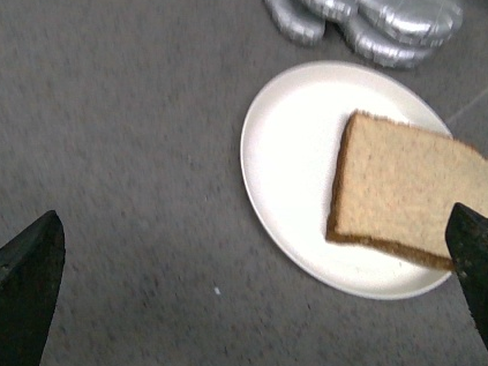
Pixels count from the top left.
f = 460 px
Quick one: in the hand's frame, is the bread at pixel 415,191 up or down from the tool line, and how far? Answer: down by 5.2 in
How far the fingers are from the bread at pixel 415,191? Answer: 10.7 in
